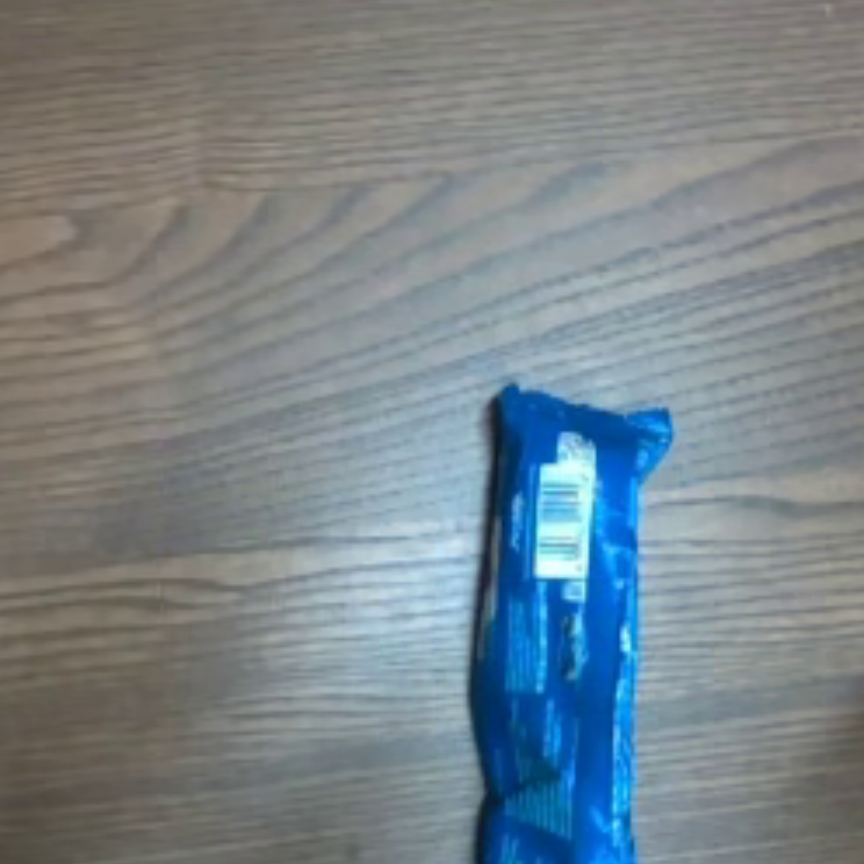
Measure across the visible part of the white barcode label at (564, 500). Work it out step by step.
Physical size ~ 3.9 cm
Opposite edges: (559, 576), (567, 458)
Apparent size = sqrt((567 - 559)**2 + (576 - 458)**2) = 118 px
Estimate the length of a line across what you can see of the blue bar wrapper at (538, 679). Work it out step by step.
Physical size ~ 5.1 cm
Opposite edges: (475, 678), (632, 682)
Apparent size = sqrt((632 - 475)**2 + (682 - 678)**2) = 157 px
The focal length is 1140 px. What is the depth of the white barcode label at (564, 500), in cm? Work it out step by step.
Distance from the camera = focal length * physical size / apparent size = 1140 * 3.9 / 118 = 37.7 cm
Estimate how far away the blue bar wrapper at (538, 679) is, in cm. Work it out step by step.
Distance from the camera = focal length * physical size / apparent size = 1140 * 5.1 / 157 = 37.0 cm
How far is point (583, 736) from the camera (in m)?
0.36
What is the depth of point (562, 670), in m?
0.37
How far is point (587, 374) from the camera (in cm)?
40.0
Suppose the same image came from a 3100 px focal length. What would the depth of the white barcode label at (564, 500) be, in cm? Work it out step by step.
Distance from the camera = focal length * physical size / apparent size = 3100 * 3.9 / 118 = 102.5 cm
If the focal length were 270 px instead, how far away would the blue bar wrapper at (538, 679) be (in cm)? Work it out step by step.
Distance from the camera = focal length * physical size / apparent size = 270 * 5.1 / 157 = 8.8 cm
